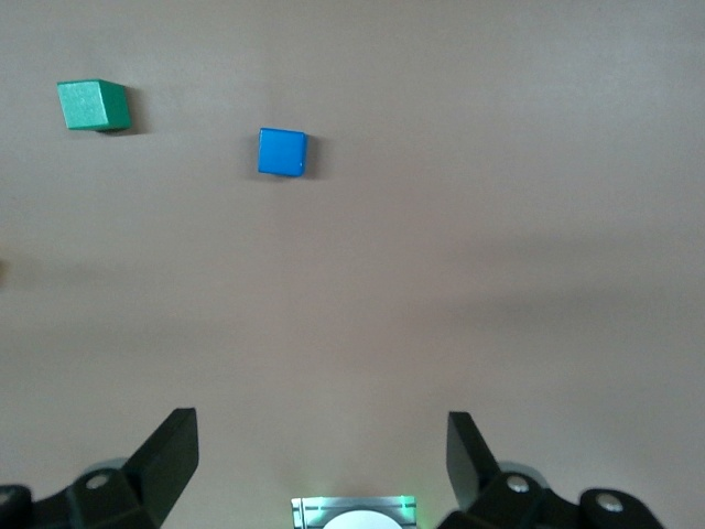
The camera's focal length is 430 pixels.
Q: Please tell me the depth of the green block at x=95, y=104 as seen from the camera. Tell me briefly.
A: 484 mm from the camera.
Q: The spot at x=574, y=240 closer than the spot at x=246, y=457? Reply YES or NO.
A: YES
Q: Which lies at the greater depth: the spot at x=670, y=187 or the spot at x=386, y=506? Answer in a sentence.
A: I'd go with the spot at x=386, y=506.
